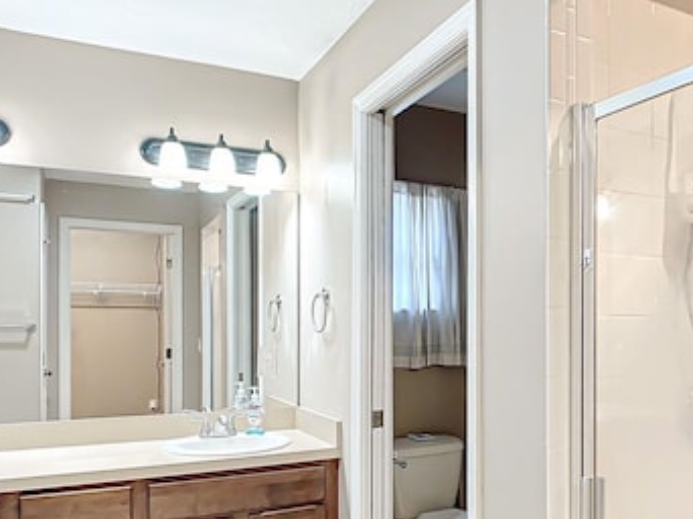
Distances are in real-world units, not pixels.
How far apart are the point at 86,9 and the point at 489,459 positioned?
85.8 inches

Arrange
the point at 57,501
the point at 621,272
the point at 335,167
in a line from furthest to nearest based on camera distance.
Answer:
the point at 335,167, the point at 57,501, the point at 621,272

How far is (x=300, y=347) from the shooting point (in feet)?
9.94

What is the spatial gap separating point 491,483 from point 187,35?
2.14 m

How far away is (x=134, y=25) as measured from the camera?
2779 millimetres

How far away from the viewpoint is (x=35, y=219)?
9.60ft

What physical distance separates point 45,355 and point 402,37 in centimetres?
191

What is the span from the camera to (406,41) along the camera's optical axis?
2210 millimetres

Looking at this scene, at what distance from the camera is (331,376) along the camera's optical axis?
2705mm

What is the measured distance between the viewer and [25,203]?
9.55ft

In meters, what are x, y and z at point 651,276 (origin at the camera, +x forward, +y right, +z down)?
(1.43, 0.71, 0.04)

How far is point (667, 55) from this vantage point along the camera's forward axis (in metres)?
1.72

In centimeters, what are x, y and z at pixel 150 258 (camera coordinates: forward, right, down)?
(309, -85, 1)

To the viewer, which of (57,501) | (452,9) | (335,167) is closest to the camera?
(452,9)

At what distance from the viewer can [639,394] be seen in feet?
4.61

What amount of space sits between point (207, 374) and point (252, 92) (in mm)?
1316

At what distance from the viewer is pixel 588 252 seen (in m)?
1.47

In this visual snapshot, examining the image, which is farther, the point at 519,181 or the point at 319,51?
the point at 319,51

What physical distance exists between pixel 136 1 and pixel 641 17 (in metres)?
1.76

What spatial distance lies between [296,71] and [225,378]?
1445 millimetres

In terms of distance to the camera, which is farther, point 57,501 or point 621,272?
point 57,501

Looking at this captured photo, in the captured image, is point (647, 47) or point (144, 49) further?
point (144, 49)

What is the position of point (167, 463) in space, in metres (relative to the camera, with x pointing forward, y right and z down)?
(2.43, -0.64, 0.75)
